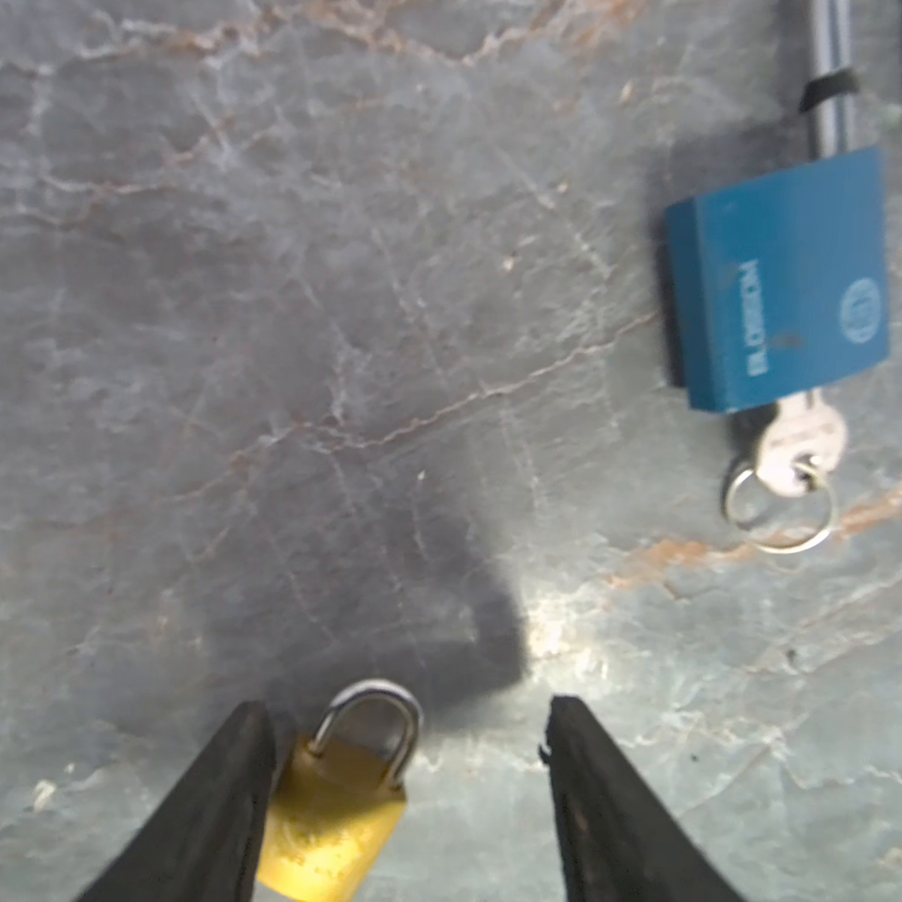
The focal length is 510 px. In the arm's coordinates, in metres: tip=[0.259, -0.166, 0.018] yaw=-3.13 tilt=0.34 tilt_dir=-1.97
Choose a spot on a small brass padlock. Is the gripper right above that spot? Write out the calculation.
Small brass padlock: pixel (334, 812)
Where the gripper would land: (389, 702)
Error right in the picture ≈ -0.012 m
Error up in the picture ≈ -0.011 m
Picture right, in the arm's axes = (cos(yaw), sin(yaw)) = (cos(-3.13), sin(-3.13)) = (-1.000, -0.012)
Picture up, in the arm's axes = (-sin(yaw), cos(yaw)) = (0.012, -1.000)
Move = error right · picture right + error up · picture up = -0.012 · (-1.000, -0.012) + (-0.011) · (0.012, -1.000) = (0.012, 0.011) m
New position = tip + move = (0.259, -0.166) + (0.012, 0.011) = (0.271, -0.155) m
Distance to move = √(0.012² + 0.011²) = 0.016 m
Lined up (within 0.02 m)? 0.016 < 0.02, so yes
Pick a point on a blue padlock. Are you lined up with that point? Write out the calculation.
Blue padlock: pixel (779, 280)
Where the gripper would land: (389, 702)
Error right in the picture ≈ 0.062 m
Error up in the picture ≈ 0.077 m
Picture right, in the arm's axes = (cos(yaw), sin(yaw)) = (cos(-3.13), sin(-3.13)) = (-1.000, -0.012)
Picture up, in the arm's axes = (-sin(yaw), cos(yaw)) = (0.012, -1.000)
Move = error right · picture right + error up · picture up = 0.062 · (-1.000, -0.012) + 0.077 · (0.012, -1.000) = (-0.061, -0.078) m
New position = tip + move = (0.259, -0.166) + (-0.061, -0.078) = (0.198, -0.244) m
Distance to move = √((-0.061)² + (-0.078)²) = 0.099 m
Lined up (within 0.02 m)? 0.099 ≥ 0.02, so no
